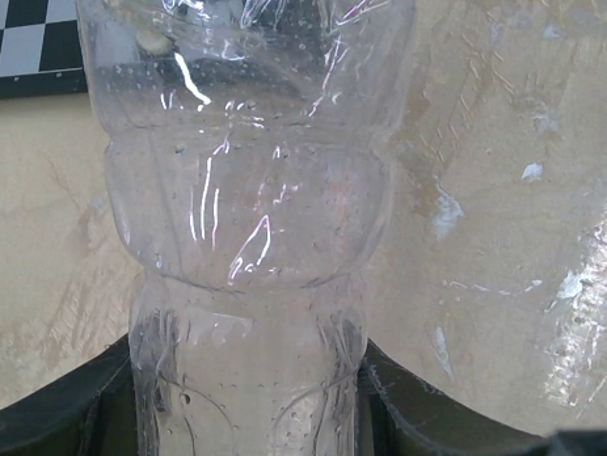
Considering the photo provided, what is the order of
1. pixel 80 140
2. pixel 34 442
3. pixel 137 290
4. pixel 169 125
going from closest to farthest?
pixel 34 442 < pixel 169 125 < pixel 137 290 < pixel 80 140

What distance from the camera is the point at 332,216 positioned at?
0.08m

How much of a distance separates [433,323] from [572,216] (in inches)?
3.37

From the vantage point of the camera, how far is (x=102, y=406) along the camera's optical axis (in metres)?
0.08

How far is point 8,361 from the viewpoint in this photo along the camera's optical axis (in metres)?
0.32

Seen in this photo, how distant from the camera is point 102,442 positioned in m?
0.08

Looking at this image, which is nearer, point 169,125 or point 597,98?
point 169,125

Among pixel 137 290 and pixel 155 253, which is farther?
pixel 137 290

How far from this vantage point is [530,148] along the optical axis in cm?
26.7

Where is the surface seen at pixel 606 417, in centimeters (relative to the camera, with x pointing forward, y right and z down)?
(23.6, 13.8, 8.7)

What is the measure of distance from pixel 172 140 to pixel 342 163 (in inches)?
1.09

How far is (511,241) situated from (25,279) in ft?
0.98

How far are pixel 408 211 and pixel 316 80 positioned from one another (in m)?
0.20

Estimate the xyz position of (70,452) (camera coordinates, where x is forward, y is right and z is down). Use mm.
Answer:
(67, -32, 31)

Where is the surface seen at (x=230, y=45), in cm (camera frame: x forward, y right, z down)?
(8.0, -1.2, -2.9)

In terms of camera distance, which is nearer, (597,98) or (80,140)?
(597,98)

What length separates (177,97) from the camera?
8.1cm

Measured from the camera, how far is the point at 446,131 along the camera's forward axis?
0.28 m

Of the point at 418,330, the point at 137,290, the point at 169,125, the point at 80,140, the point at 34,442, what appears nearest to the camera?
the point at 34,442

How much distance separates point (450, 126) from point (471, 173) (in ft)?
0.09

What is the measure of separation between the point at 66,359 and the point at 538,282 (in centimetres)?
27.6

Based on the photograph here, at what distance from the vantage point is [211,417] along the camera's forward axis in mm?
85

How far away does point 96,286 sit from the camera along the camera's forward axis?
31.5cm
